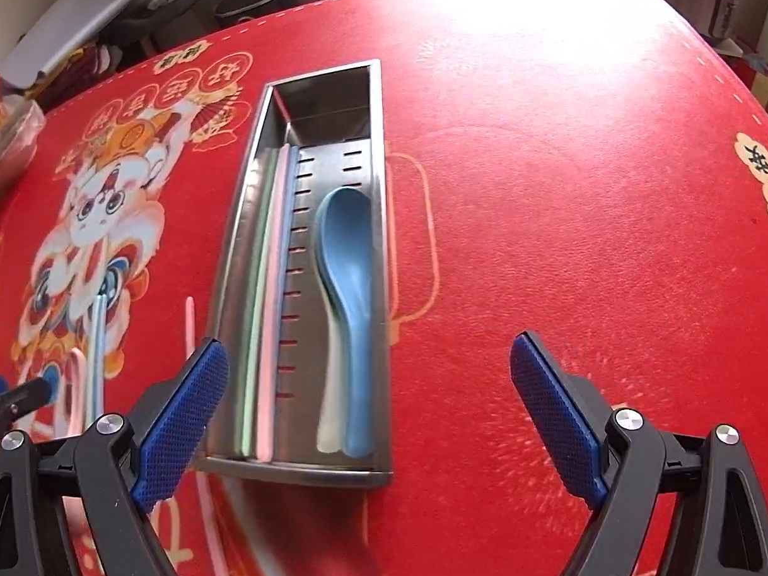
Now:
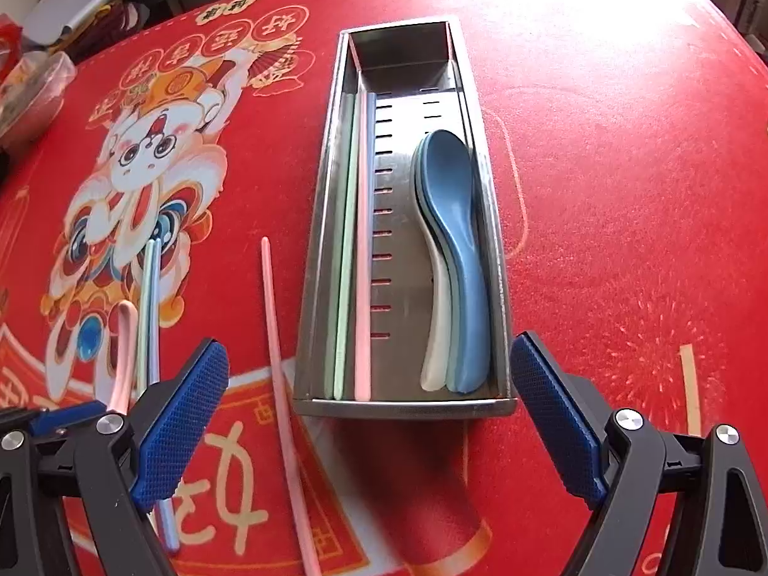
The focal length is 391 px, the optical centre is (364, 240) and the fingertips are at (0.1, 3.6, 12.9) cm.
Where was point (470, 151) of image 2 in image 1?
[374, 207]
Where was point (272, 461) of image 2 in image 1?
[194, 506]
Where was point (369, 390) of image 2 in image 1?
[271, 450]
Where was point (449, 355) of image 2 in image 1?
[342, 419]
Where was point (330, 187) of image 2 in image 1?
[238, 248]
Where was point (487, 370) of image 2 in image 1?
[371, 438]
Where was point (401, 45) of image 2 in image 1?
[328, 92]
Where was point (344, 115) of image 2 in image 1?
[266, 171]
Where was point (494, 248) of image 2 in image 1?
[382, 312]
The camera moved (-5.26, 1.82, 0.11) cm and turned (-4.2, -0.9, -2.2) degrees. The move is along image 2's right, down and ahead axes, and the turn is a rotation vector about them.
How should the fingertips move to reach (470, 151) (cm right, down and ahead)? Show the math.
Match in image 1: (374, 207)
Lens distortion: small
Corrected for the turn = (374, 207) rotated by (4.2, 0.9, 2.2) degrees = (382, 178)
Parallax in x = 382 - 470 = -88 px
Pixels from centre = 382 - 364 = 18 px
Depth = (focal length * move right - pixels from centre * move ahead) / parallax = (391 * (-5.26) - 18 * 0.11) / (-88) = (-2056.66 - 1.98) / (-88) = -2058.64 / (-88) = 23.4 cm
Right of the camera ≈ 6.6 cm
Down from the camera ≈ -5.6 cm
From the fingertips = (right, down, depth) - fingertips = (6.6, -5.6, 23.4) - (0.1, 3.6, 12.9) = (6.5, -9.2, 10.5) cm
If I closed now, would that point be between the fingertips? no
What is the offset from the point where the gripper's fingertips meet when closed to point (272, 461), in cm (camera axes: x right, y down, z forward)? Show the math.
Match in image 1: (194, 506)
Lens distortion: too large to triangulate
Depth ≈ 18.7 cm
Right of the camera ≈ -5.1 cm
Down from the camera ≈ 12.2 cm
From the fingertips = (right, down, depth) - fingertips = (-5.1, 12.2, 18.7) - (0.1, 3.6, 12.9) = (-5.2, 8.6, 5.8) cm
If I closed now, would that point be between the fingertips? no
